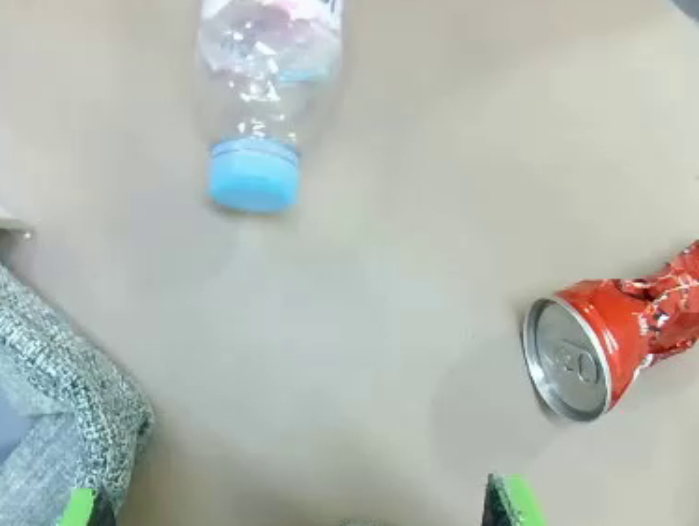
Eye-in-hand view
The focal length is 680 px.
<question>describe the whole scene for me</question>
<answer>a pale beige surface has a clear bottle with a blue cap near the top and a crumpled red can on the right. a grey textured fabric item, maybe a basket or bin, pokes in at the lower left. green-tipped gripper fingers show along the bottom edge.</answer>
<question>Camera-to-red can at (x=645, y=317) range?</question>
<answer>about 23.8 centimeters</answer>
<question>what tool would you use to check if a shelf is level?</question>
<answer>a spirit level</answer>
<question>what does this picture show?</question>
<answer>a tabletop seen from a gripper's camera, with a clear plastic bottle, a crushed drink can and part of a grey woven fabric item.</answer>
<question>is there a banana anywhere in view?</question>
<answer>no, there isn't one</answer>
